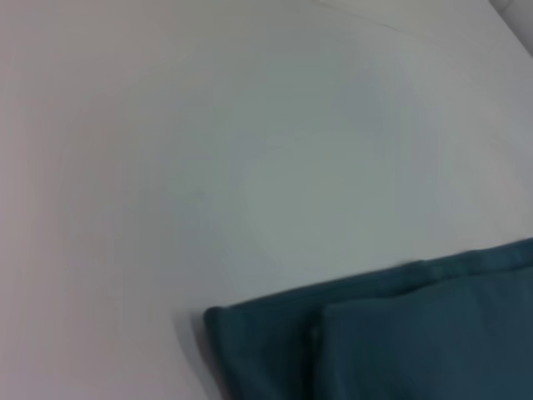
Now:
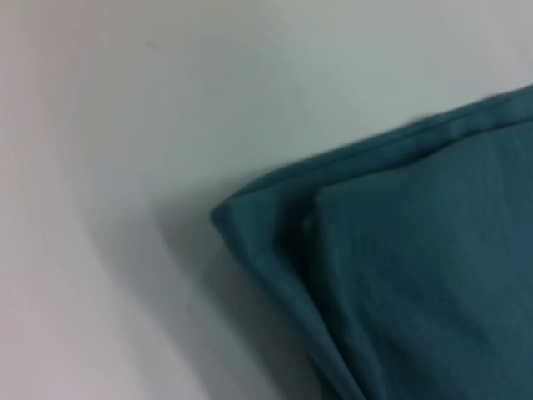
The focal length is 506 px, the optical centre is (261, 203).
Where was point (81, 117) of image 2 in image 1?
[141, 235]
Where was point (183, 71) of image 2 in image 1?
[217, 208]
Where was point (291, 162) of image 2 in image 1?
[299, 284]
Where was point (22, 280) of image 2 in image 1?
[88, 355]
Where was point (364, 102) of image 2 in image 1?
[357, 244]
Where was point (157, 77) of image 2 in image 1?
[198, 211]
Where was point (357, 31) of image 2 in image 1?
[350, 190]
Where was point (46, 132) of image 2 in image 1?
[115, 244]
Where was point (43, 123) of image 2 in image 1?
[114, 237]
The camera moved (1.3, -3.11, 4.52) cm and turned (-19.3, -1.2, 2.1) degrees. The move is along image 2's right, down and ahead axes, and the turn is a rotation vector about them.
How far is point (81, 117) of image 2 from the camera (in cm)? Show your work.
Match in image 1: (141, 235)
Lens distortion: small
Without the rotation = (141, 235) rotated by (19.3, 1.2, -2.1) degrees = (146, 66)
Disparity in x = 146 − 81 = 65 px
Pixels from centre = 146 − 261 = -115 px
Depth = (focal length × move right − pixels from centre × move ahead) ÷ disparity = (506 × 1.3 − (-115) × 4.52) ÷ 65 = (657.8 − (-519.8)) ÷ 65 = 1177.6 ÷ 65 = 18.1 cm
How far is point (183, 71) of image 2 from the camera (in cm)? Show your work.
Match in image 1: (217, 208)
Lens distortion: small
Without the rotation = (217, 208) rotated by (19.3, 1.2, -2.1) degrees = (223, 33)
Disparity in x = 223 − 183 = 40 px
Pixels from centre = 223 − 261 = -38 px
Depth = (focal length × move right − pixels from centre × move ahead) ÷ disparity = (506 × 1.3 − (-38) × 4.52) ÷ 40 = (657.8 − (-171.76)) ÷ 40 = 829.56 ÷ 40 = 20.7 cm
